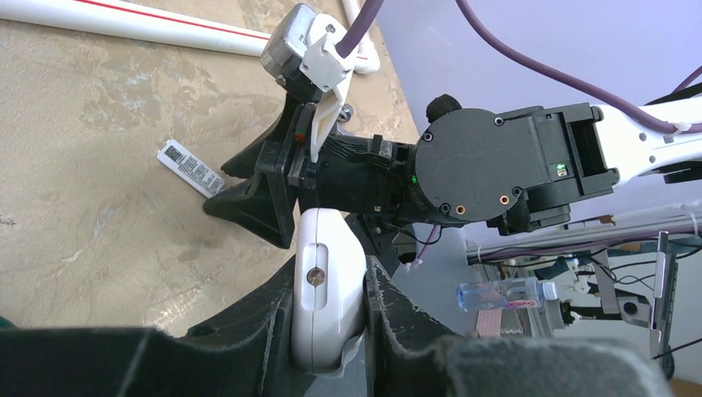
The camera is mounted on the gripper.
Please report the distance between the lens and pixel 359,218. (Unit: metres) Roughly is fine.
0.50 metres
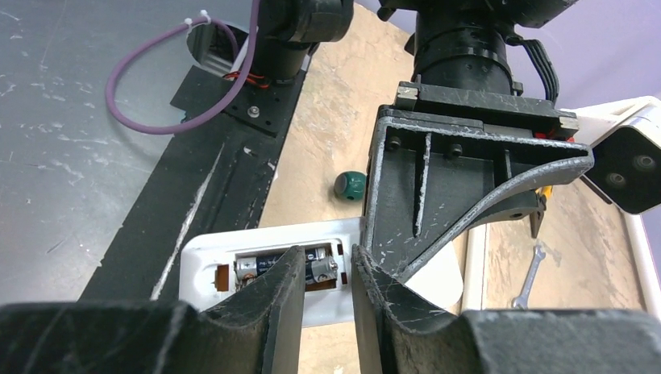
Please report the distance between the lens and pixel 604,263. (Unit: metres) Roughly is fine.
0.59 metres
